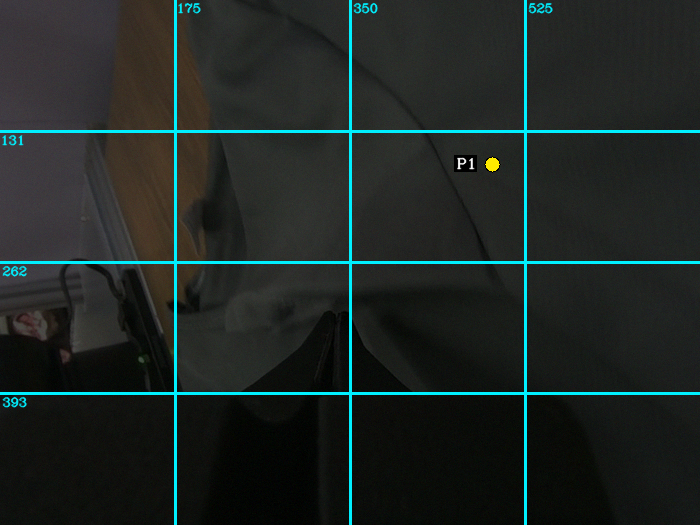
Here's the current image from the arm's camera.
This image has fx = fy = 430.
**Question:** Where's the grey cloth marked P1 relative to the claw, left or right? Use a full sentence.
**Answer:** Relative to the end effector, the grey cloth marked P1 falls on the right.

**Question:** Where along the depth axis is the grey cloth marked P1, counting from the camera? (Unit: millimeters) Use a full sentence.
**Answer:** The distance from the camera to the grey cloth marked P1 comes out to 106 mm.

